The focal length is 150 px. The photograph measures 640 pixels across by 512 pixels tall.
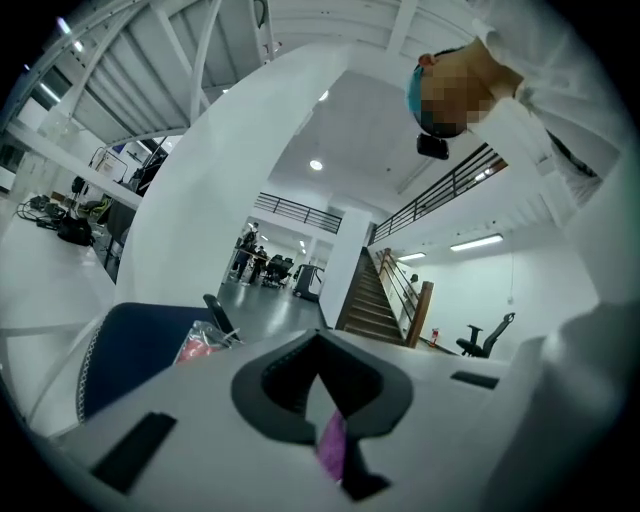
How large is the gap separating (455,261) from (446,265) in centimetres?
26.7

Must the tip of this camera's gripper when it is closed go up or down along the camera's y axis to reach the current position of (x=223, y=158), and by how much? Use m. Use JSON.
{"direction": "up", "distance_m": 0.301}

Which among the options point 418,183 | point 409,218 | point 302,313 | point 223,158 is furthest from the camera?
point 418,183

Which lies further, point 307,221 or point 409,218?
point 307,221

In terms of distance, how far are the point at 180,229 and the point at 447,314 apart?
3999 millimetres

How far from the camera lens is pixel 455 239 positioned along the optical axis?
2642 millimetres

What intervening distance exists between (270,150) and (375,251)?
16.485 feet

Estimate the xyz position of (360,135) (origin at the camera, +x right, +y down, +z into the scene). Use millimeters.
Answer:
(1306, -3687, 3837)

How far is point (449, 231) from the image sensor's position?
2.39 m

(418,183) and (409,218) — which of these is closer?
(409,218)

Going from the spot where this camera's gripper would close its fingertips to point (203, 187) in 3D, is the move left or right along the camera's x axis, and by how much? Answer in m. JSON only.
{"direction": "left", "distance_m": 0.279}

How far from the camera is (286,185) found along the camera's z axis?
19.528 feet

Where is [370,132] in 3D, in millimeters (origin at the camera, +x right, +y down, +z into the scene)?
(1562, -3660, 3632)

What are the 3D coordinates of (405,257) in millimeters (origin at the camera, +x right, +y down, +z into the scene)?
(2564, 63, 4069)

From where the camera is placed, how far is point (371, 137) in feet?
12.39

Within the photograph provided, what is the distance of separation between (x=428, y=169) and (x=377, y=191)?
205.0 centimetres

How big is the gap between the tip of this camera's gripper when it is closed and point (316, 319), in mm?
2869

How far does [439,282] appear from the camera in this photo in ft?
10.01

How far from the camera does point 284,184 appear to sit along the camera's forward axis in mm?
5948

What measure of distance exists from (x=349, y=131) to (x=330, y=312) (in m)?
5.00

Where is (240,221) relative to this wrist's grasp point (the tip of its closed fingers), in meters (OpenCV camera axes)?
(-0.268, -0.168, 0.361)

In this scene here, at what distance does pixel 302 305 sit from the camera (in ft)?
11.11

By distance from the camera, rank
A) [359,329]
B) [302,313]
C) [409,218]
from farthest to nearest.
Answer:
[409,218] > [302,313] > [359,329]

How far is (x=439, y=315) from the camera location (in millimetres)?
2691

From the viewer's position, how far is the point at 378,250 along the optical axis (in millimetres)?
4777

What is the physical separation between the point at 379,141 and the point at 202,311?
17.984ft

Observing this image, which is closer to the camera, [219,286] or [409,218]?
[219,286]
